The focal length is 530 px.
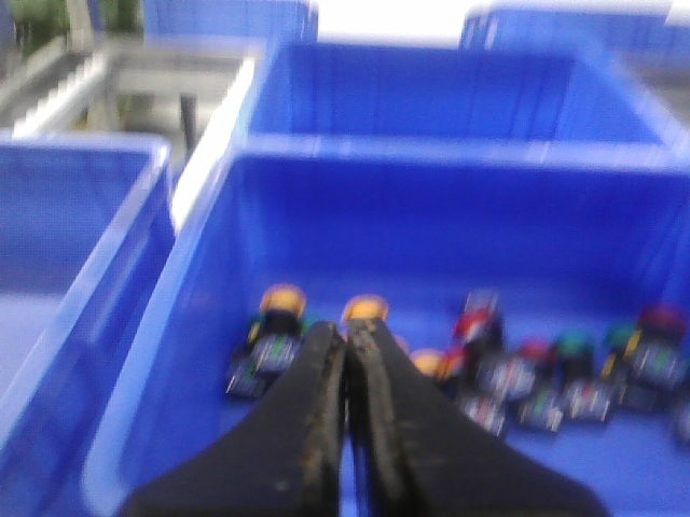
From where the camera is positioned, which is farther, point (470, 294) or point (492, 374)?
point (470, 294)

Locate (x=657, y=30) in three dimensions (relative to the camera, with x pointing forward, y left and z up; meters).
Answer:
(1.369, -0.800, 0.525)

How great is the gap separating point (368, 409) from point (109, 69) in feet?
3.773

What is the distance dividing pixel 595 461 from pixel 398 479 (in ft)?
1.379

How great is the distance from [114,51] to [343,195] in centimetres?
82.2

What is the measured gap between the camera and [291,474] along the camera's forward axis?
0.062 m

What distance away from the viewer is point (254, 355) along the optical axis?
42.1cm

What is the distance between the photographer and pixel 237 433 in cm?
7.7

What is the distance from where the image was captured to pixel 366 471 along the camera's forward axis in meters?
0.093

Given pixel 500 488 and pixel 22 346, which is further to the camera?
pixel 22 346

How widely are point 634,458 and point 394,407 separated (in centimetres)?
42.3

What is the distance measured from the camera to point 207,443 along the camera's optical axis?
1.286 feet

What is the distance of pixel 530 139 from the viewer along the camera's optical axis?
78.2cm

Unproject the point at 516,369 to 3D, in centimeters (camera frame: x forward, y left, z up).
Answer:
(41.5, -13.4, -10.6)

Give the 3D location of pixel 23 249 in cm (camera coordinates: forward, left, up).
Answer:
(54.9, 33.2, -1.5)

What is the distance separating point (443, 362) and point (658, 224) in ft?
0.788

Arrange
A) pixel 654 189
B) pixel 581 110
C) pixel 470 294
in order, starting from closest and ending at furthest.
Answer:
pixel 654 189, pixel 470 294, pixel 581 110

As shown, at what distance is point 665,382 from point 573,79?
457 millimetres

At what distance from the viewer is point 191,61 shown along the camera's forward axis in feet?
3.539

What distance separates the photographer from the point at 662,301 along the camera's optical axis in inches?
19.91

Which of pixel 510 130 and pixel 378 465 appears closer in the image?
pixel 378 465

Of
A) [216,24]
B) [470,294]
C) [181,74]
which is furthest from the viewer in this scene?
[216,24]

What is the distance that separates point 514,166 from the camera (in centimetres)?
46.0
